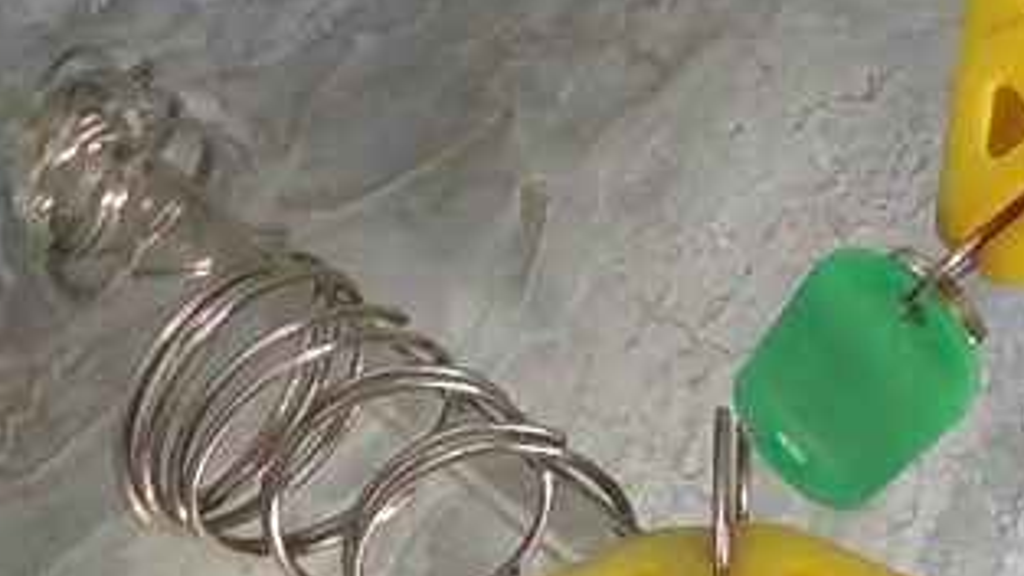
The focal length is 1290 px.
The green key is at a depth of 5.0 inches.
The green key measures 0.8 inches across.
